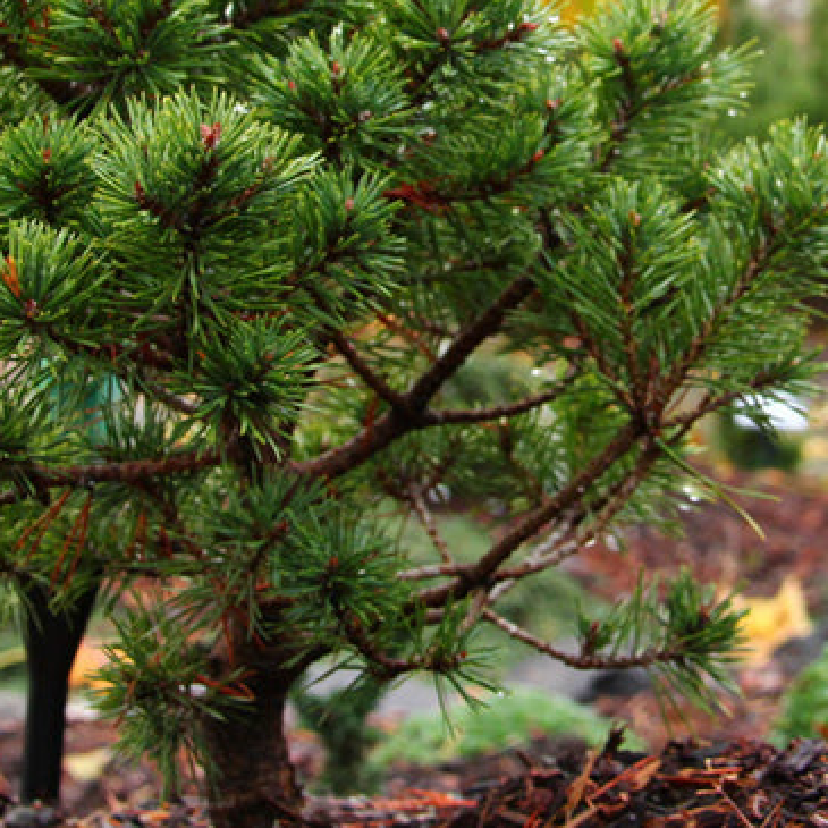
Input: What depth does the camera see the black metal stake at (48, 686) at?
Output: 97.0cm.
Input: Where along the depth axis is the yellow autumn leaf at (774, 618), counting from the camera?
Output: 178.1cm.
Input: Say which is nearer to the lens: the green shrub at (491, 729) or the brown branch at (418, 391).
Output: The brown branch.
